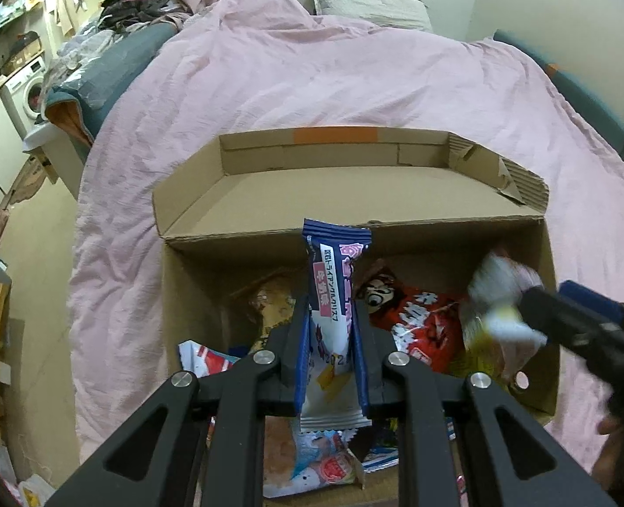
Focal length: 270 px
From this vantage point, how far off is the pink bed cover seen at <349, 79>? 20.9 inches
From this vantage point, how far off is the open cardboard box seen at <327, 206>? 6.9 inches
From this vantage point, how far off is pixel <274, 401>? 2.7 inches
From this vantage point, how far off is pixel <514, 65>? 23.4 inches
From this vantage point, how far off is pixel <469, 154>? 10.2 inches
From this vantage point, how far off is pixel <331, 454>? 5.4 inches
